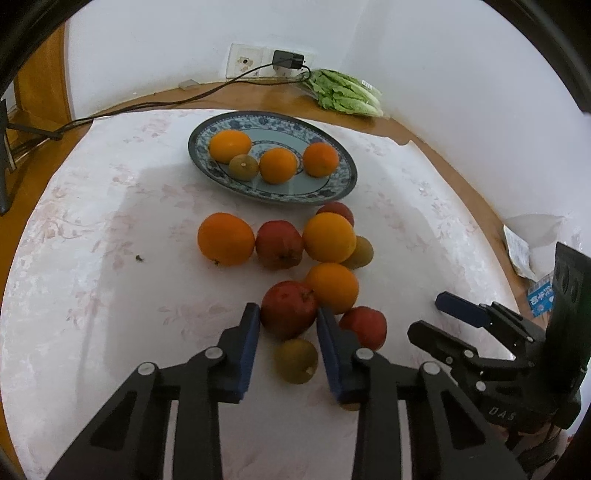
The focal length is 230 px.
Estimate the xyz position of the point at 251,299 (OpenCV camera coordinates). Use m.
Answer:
(-0.022, 0.029, 0.137)

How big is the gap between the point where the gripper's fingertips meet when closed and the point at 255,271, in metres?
0.035

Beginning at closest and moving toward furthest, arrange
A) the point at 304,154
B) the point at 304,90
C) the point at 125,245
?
1. the point at 125,245
2. the point at 304,154
3. the point at 304,90

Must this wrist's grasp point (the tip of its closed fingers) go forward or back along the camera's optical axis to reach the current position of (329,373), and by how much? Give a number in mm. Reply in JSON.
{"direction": "back", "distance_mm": 49}

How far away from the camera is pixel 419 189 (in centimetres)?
28.7

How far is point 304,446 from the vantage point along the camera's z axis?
0.092 meters

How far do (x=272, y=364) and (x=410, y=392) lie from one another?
7.8cm

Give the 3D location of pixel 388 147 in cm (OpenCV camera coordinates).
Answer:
(18.0, -18.6, 34.4)

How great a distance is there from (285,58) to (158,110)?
0.323 m

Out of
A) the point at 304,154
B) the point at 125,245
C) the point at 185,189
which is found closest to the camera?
the point at 125,245

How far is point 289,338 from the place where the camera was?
0.117 metres

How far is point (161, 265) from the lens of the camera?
5.17 inches

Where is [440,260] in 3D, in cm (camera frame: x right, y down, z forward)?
(17.5, 1.0, 21.4)

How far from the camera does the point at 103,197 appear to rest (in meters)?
0.144

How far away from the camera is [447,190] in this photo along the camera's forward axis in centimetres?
31.5

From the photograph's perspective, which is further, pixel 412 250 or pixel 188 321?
pixel 412 250

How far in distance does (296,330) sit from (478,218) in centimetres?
48.7

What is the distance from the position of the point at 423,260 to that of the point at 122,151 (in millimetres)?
341

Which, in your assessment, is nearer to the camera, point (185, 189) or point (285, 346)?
point (285, 346)

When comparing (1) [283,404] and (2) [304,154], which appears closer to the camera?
(1) [283,404]

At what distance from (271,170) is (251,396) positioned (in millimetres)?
163

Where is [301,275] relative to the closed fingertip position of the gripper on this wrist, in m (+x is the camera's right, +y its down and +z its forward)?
(0.011, -0.018, 0.026)

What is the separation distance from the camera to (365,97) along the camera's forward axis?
397 millimetres

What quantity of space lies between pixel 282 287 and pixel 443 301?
157 millimetres

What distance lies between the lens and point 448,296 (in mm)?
164

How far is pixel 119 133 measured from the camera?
0.197 meters

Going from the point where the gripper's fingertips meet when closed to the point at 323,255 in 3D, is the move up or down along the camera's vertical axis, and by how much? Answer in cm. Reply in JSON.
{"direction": "up", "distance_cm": 3.3}
